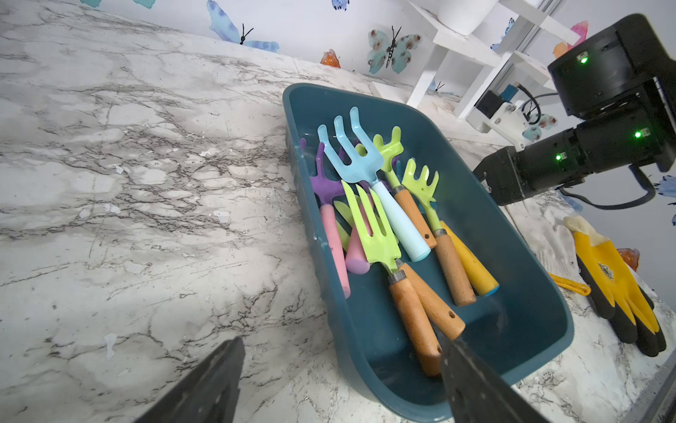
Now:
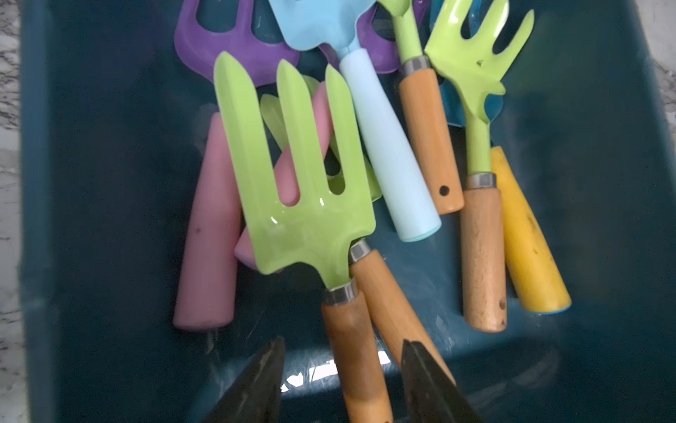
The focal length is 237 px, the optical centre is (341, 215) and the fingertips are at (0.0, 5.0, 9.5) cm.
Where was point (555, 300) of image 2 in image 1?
[492, 283]
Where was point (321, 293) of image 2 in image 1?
[387, 280]
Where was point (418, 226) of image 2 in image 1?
[419, 251]
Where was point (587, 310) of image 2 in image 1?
[507, 287]
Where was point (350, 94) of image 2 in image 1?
[381, 199]
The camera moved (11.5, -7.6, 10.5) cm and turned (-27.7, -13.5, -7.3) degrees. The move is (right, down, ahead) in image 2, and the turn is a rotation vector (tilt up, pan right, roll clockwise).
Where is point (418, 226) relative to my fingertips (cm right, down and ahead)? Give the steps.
Match in image 1: (419, 251)
Lens distortion: small
Corrected for the turn = (419, 251) rotated by (27.7, 13.5, 7.3) degrees = (494, 146)
Parallax in y = 146 - 226 = -80 px
Pixels from centre = 146 - 215 = -69 px
Depth = (focal length * move down - pixels from centre * move ahead) / parallax = (237 * (-7.6) - (-69) * 10.5) / (-80) = (-1801.2 - (-724.5)) / (-80) = -1076.7 / (-80) = 13.5 cm
Right of the camera = (x - centre x) * depth / focal length = (418 - 341) * 13.5 / 237 = 4.4 cm
Down from the camera = (y - centre y) * depth / focal length = (226 - 215) * 13.5 / 237 = 0.6 cm
From the fingertips = (right, down, depth) - fingertips = (4.4, 0.6, 13.5) - (0.0, 5.0, 9.5) = (4.4, -4.4, 4.0) cm
Between the fingers? no
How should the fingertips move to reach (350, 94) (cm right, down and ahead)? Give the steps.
Match in image 1: (381, 199)
Lens distortion: small
Corrected for the turn = (381, 199) rotated by (27.7, 13.5, 7.3) degrees = (467, 74)
Parallax in x = 467 - 350 = 117 px
Pixels from centre = 467 - 341 = 126 px
Depth = (focal length * move right - pixels from centre * move ahead) / parallax = (237 * 11.5 - 126 * 10.5) / 117 = (2725.5 - 1323) / 117 = 1402.5 / 117 = 12.0 cm
Right of the camera: about 0.5 cm
Down from the camera: about -5.8 cm
From the fingertips = (right, down, depth) - fingertips = (0.5, -5.8, 12.0) - (0.0, 5.0, 9.5) = (0.5, -10.8, 2.5) cm
Between the fingers? no
